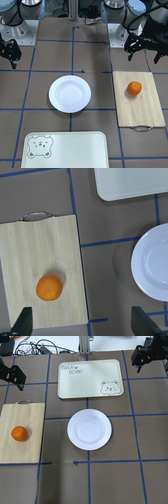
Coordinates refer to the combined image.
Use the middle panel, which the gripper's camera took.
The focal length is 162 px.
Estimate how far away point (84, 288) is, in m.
0.499
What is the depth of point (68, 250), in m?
0.480
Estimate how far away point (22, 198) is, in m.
0.484
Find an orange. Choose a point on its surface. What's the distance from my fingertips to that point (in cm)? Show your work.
Where the fingertips would meet: at (80, 310), depth ≈ 16.0 cm
Orange: at (49, 288), depth ≈ 41.9 cm
Ahead = object depth - fingertip depth = 41.9 - 16.0 = 25.9 cm
Right of the fingertips ≈ -5.9 cm
Down from the fingertips ≈ 3.4 cm
Straight-line distance = sqrt(ahead^2 + right^2 + down^2) = sqrt(25.9^2 + (-5.9)^2 + 3.4^2) = 26.8 cm
